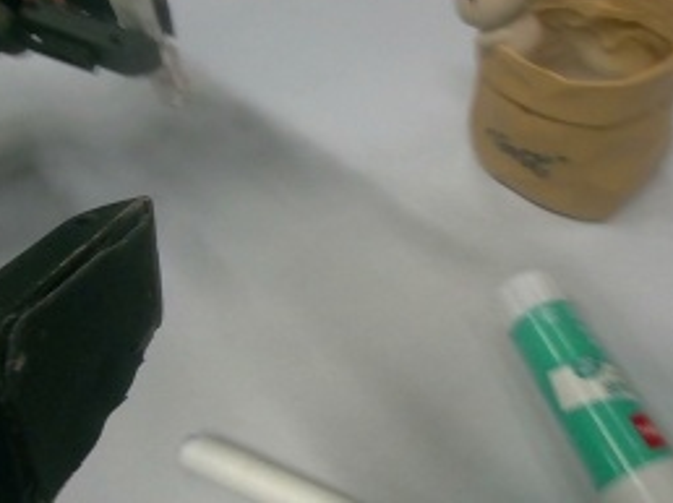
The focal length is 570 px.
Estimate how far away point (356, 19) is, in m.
0.383
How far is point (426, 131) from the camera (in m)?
0.299
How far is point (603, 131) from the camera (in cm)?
20.0
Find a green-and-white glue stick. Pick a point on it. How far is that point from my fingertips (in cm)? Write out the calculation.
Where the fingertips would meet: at (411, 222), depth ≈ 11.2 cm
Green-and-white glue stick: at (637, 470), depth ≈ 15.6 cm
Ahead = object depth - fingertip depth = 15.6 - 11.2 = 4.4 cm
Right of the fingertips ≈ 6.6 cm
Down from the fingertips ≈ 7.1 cm
Total distance = sqrt(ahead^2 + right^2 + down^2) = sqrt(4.4^2 + 6.6^2 + 7.1^2) = 10.6 cm
